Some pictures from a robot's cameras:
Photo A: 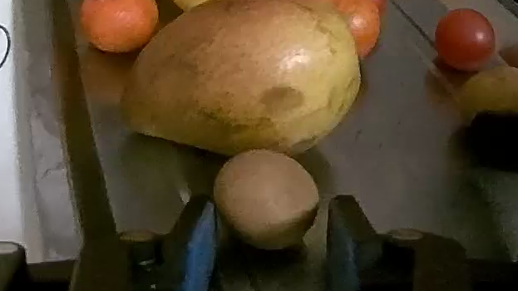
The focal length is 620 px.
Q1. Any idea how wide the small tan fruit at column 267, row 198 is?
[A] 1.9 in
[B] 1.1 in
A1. B

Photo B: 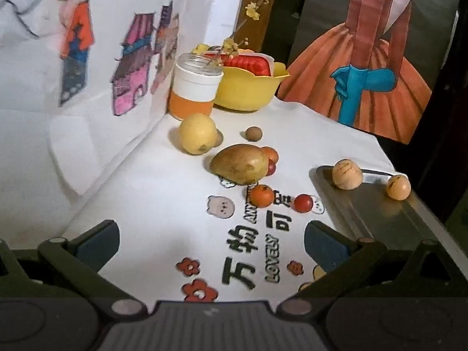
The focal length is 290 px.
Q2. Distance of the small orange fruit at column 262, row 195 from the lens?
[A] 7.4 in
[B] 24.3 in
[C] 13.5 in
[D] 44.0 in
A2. C

